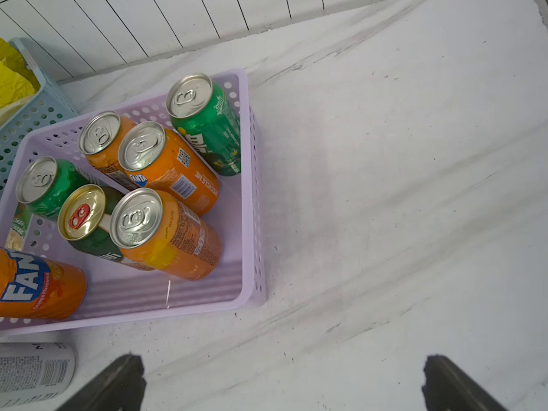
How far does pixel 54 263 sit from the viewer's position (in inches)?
14.14

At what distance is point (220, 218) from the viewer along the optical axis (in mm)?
374

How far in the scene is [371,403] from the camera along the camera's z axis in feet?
0.851

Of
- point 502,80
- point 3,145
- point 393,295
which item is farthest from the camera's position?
point 3,145

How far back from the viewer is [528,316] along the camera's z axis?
0.249 m

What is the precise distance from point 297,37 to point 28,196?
1.341 ft

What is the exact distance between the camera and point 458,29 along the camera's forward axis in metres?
0.379

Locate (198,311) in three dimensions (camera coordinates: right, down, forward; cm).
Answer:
(-6.4, 8.4, 25.1)

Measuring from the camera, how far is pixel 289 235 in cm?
34.0

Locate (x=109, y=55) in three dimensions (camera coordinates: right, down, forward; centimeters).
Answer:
(-32.7, -27.9, 59.2)

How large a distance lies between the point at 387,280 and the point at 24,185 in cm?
40.6

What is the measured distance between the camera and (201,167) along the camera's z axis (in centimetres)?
33.9

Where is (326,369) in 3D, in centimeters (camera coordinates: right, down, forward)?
(5.1, 14.7, 28.0)

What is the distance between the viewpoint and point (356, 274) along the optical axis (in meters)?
0.303

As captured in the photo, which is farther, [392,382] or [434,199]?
[434,199]

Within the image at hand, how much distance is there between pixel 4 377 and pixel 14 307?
62mm

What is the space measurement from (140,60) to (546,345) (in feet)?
2.372

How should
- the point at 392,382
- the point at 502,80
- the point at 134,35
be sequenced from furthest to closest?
the point at 134,35
the point at 502,80
the point at 392,382

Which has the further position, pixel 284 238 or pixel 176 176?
pixel 284 238

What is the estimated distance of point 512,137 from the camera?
0.308 metres

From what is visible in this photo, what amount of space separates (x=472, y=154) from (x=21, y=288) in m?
0.500

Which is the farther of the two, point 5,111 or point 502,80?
point 5,111

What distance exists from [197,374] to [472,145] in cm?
38.0
